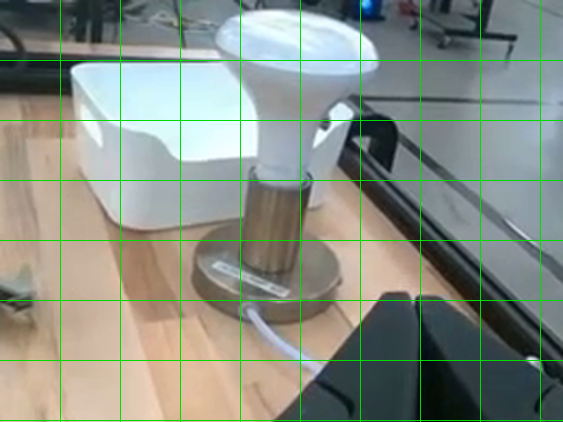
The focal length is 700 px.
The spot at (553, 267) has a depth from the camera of 2.18 metres.
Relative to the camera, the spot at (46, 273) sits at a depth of 0.45 metres.
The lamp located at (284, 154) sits 0.42 metres from the camera.
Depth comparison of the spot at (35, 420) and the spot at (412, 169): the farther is the spot at (412, 169).
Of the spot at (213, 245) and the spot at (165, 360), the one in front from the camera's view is the spot at (165, 360).
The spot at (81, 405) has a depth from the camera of 0.36 metres.
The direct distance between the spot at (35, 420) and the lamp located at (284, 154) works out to 0.19 metres.
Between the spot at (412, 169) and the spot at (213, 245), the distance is 2.46 metres.
